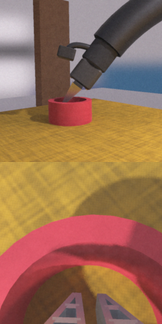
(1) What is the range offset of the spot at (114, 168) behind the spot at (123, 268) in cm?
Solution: 3.3 centimeters
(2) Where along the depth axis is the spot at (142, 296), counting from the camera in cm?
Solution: 13.6 centimeters
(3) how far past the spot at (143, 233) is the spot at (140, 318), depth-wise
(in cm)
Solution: 3.6 centimeters
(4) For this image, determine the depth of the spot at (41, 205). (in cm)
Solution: 15.2 centimeters
